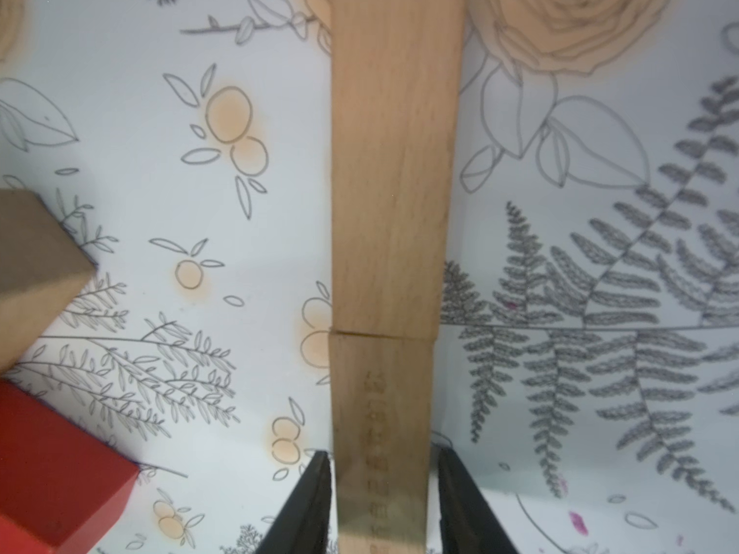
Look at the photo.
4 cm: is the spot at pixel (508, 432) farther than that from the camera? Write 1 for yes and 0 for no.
1
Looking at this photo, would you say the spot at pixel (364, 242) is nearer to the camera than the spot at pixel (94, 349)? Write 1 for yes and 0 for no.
1
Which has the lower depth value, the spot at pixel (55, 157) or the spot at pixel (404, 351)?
spot at pixel (404, 351)
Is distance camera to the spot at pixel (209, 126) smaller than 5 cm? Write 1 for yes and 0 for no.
0
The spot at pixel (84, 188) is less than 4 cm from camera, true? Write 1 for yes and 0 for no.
0
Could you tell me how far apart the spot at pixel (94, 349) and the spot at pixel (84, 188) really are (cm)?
4.9
